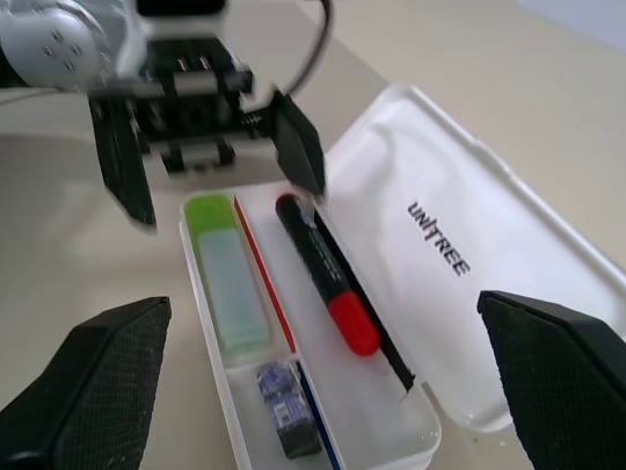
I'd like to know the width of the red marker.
1.5 centimetres.
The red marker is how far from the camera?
22.5 centimetres.
